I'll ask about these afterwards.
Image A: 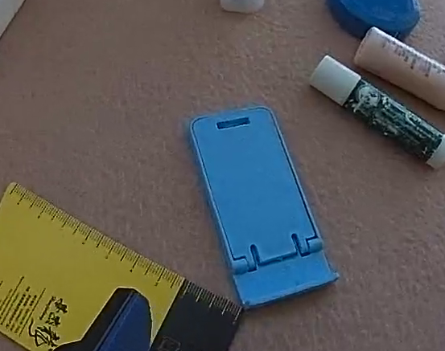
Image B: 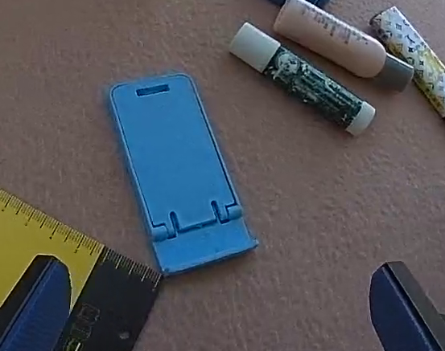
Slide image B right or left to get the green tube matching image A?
Right
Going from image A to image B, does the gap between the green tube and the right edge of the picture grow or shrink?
Grow
